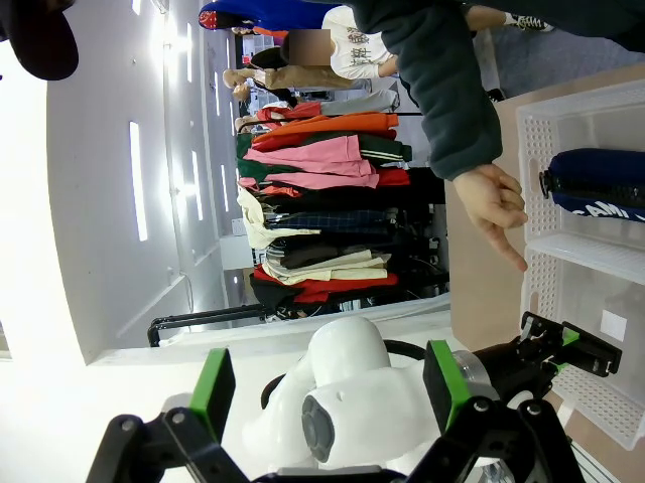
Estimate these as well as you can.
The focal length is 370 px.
From the look of it, the pouch at <600, 181> is 0.33m from the camera.
From the look of it, the stapler at <569, 347> is 0.38m from the camera.
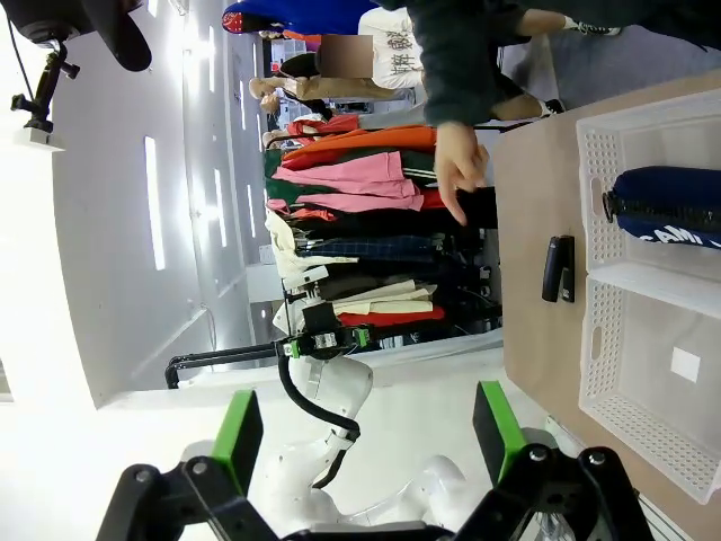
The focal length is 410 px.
From the look of it, the stapler at <558, 269> is 0.65m from the camera.
From the look of it, the pouch at <665, 203> is 0.33m from the camera.
